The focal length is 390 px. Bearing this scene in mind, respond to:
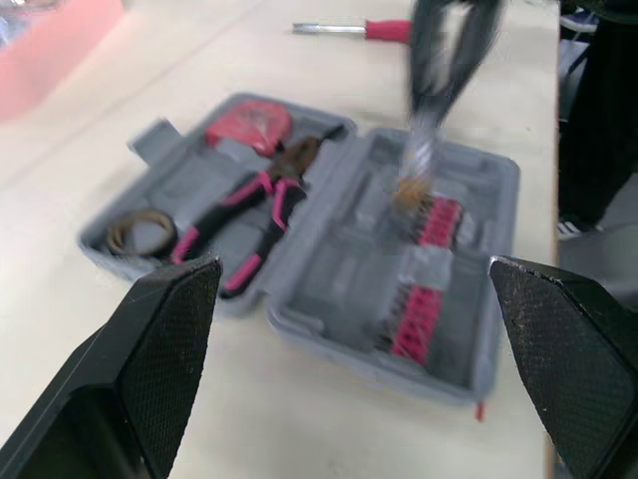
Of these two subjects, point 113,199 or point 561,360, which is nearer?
point 561,360

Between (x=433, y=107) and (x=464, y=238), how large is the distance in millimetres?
95

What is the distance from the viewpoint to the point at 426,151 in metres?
0.197

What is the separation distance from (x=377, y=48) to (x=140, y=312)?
1.547 feet

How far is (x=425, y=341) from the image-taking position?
0.204 metres

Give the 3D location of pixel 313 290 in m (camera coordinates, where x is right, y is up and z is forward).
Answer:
(-0.004, -0.030, 0.230)

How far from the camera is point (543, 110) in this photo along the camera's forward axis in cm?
39.4

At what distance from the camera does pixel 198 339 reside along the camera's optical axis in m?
0.086

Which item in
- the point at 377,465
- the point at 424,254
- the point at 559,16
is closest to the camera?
the point at 377,465

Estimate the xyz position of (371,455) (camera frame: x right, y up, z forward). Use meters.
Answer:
(0.024, -0.100, 0.181)

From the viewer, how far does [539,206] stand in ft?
0.982

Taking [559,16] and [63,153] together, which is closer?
[63,153]

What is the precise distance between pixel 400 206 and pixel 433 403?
13.1 cm

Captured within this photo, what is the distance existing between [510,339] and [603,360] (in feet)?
0.099

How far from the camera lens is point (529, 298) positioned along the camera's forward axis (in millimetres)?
86

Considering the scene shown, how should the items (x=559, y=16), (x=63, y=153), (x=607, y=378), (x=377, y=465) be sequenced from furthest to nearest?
1. (x=559, y=16)
2. (x=63, y=153)
3. (x=377, y=465)
4. (x=607, y=378)

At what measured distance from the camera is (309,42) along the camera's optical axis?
18.42 inches

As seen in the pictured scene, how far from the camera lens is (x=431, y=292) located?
0.734 ft

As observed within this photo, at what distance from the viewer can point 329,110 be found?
37.0cm

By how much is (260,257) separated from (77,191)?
0.525 ft

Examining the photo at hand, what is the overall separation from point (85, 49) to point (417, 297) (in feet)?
1.467

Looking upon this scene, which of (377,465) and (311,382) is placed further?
(311,382)

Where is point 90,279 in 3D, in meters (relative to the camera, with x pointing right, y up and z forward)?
(-0.140, -0.024, 0.237)
